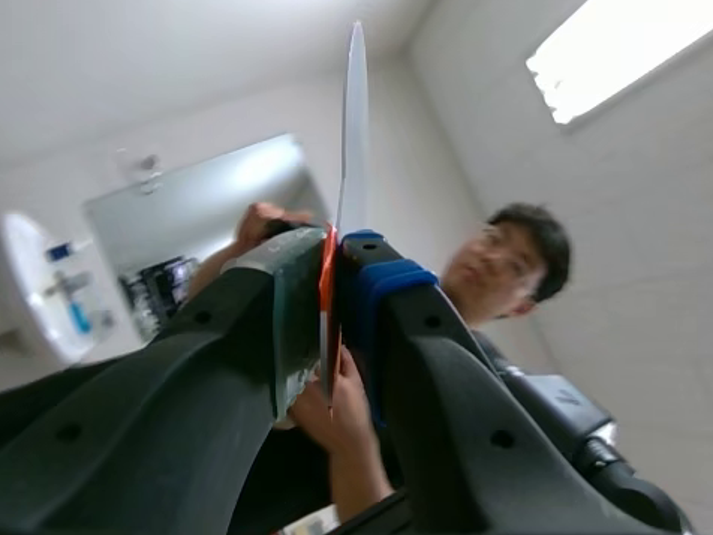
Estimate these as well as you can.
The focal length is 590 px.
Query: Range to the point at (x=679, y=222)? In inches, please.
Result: The camera is 66.9 in from the point at (x=679, y=222).
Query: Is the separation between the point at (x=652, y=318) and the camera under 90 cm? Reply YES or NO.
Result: NO
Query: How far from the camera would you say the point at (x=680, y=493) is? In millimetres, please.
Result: Somewhere near 2223 mm.
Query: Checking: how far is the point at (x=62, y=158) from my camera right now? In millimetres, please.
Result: Maybe 2337 mm.
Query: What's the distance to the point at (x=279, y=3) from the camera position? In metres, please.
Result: I'd say 1.935 m.
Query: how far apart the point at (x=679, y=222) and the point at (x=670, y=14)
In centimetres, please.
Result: Estimated: 61.1 cm.
